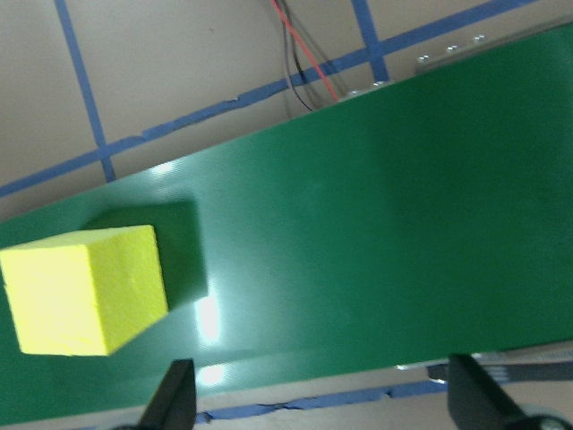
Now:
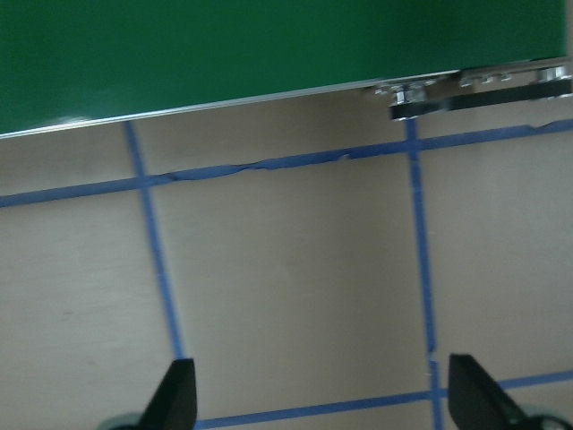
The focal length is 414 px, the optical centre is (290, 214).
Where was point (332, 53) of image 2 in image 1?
[322, 337]
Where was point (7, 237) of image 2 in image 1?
out of view
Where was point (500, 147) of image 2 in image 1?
out of view
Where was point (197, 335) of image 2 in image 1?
out of view
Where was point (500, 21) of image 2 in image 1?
[535, 285]
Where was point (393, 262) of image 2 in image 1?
out of view
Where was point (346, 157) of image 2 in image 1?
[384, 393]
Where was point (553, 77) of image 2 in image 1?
out of view
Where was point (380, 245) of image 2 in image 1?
out of view
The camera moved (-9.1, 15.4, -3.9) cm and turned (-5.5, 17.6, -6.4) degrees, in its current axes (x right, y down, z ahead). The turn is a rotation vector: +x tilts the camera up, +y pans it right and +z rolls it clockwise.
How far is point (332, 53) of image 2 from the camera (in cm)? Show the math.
Same point in image 1: (322, 337)
Lens distortion: small
With the camera's turn undone = (322, 337) rotated by (5.5, -17.6, 6.4) degrees = (182, 293)
Parallax in y = 293 - 53 = 240 px
Pixels from centre = 293 - 214 = 79 px
Depth = (focal length × move down - pixels from centre × move ahead) / parallax = (414 × 15.4 - 79 × (-3.9)) / 240 = (6375.6 - (-308.1)) / 240 = 6683.7 / 240 = 27.8 cm
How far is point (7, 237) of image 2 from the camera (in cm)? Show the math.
Same point in image 1: out of view, so can't triangulate
Estimated depth ≈ 37.0 cm
